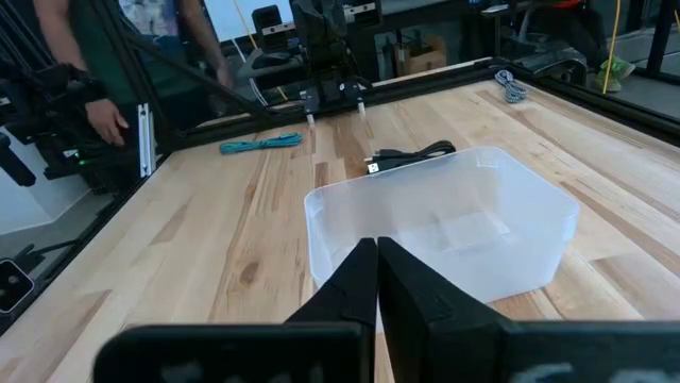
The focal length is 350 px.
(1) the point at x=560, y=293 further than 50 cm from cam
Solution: No.
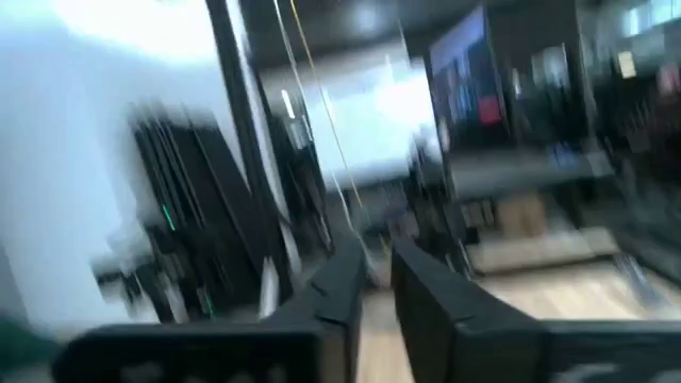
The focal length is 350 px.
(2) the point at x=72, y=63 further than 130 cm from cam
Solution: Yes.
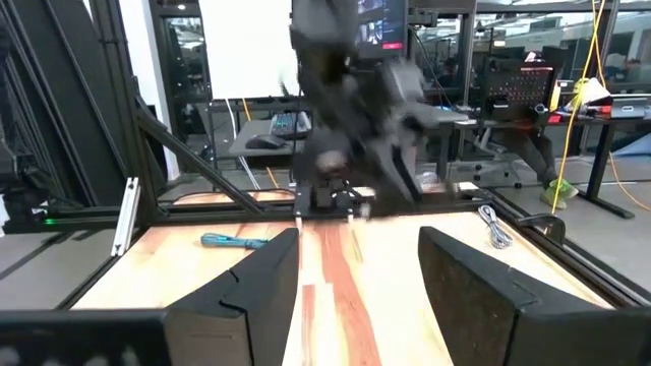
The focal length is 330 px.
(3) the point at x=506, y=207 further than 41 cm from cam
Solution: Yes.
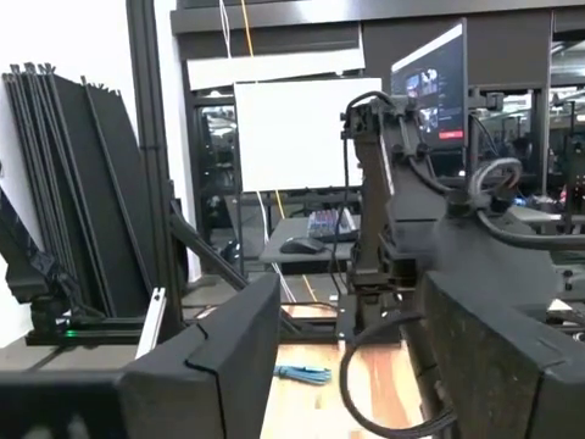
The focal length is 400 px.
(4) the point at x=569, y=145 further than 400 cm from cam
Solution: No.
